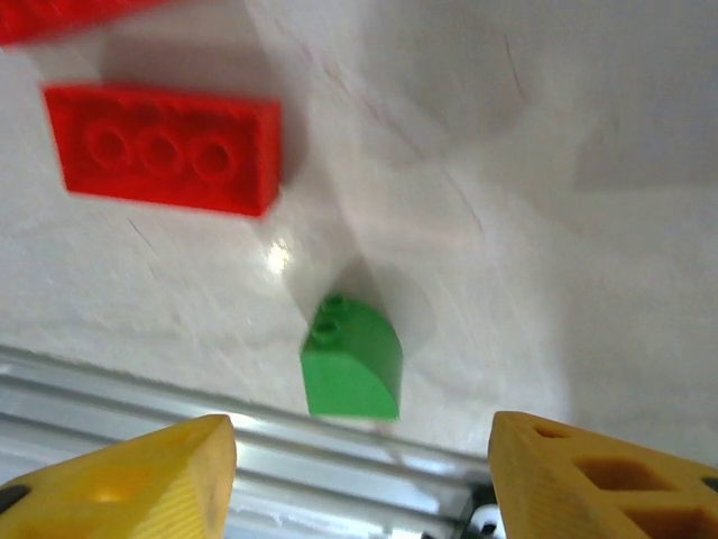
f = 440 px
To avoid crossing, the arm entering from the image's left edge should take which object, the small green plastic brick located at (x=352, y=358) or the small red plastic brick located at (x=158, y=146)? the small red plastic brick
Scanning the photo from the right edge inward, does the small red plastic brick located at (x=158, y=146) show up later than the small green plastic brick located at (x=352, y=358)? yes
